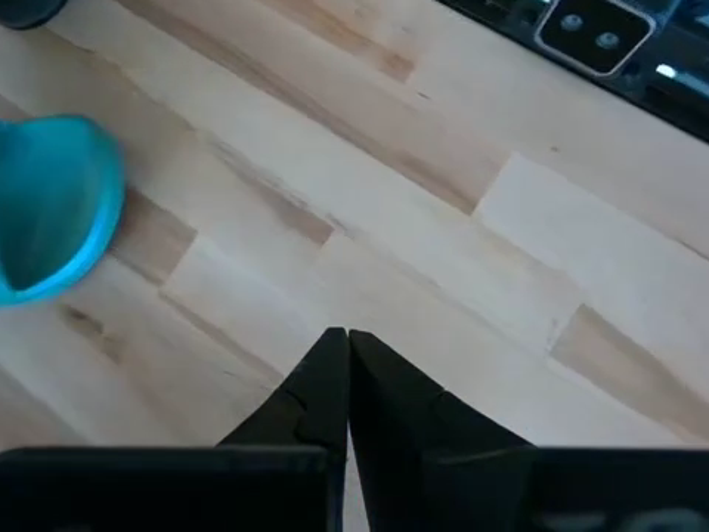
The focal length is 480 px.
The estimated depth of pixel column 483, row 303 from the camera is ten inches.
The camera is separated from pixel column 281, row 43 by eleven inches.
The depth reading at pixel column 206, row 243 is ten inches.
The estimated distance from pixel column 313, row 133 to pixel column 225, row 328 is five inches.
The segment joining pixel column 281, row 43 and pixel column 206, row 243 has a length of five inches.
